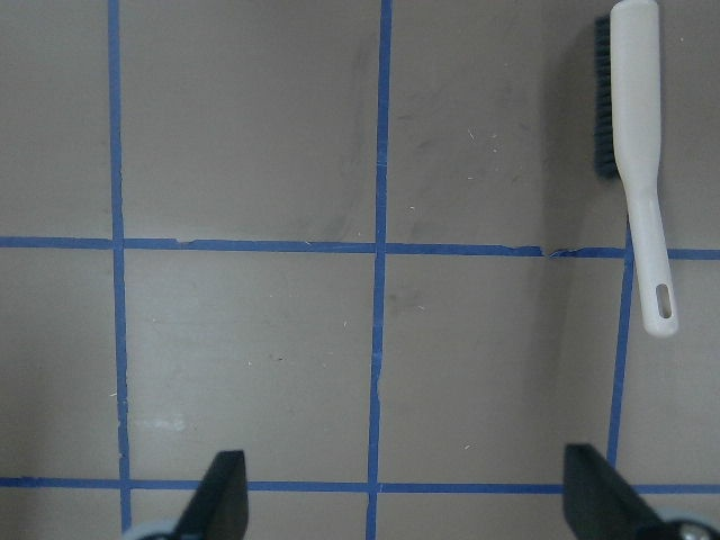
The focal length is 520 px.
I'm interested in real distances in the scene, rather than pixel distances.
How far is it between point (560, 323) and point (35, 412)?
514mm

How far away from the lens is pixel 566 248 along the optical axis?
0.491 meters

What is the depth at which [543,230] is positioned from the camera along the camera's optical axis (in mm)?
488

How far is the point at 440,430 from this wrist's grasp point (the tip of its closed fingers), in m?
0.371

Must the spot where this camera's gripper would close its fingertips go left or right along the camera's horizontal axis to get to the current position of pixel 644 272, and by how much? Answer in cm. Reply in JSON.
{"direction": "right", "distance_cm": 21.7}

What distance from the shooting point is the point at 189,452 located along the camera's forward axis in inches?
20.13

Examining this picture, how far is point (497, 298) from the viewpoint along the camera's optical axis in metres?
0.496

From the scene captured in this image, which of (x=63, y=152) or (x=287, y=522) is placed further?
(x=287, y=522)

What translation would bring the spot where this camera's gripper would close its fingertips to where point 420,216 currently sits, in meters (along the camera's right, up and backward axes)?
(0.042, 0.109, -0.325)

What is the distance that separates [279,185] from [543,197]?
9.64 inches

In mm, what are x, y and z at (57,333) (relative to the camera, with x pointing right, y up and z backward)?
(-288, -58, -494)

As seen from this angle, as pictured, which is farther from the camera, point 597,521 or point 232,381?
point 232,381

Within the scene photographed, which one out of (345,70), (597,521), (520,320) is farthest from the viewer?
(520,320)

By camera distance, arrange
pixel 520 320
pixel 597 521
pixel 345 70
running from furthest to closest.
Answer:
pixel 520 320
pixel 345 70
pixel 597 521

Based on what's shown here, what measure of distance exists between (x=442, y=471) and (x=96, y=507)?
13.64 inches

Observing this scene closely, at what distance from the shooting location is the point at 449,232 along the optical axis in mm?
488

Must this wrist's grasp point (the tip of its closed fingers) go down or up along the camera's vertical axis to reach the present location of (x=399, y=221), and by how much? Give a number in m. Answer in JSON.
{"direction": "up", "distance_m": 0.105}

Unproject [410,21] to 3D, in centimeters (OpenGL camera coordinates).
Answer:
(4.3, 22.2, -46.3)

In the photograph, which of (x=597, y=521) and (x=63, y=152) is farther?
(x=63, y=152)

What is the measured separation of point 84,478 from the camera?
0.513 metres

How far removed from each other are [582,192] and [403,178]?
0.167 m

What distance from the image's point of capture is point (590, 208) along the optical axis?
1.596 ft

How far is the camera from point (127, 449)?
510 millimetres

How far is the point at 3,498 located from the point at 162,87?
1.419 ft

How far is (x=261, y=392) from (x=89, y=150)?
27.4cm

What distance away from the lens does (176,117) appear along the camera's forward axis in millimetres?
470

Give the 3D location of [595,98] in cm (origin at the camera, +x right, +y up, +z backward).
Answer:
(21.3, 15.8, -47.3)
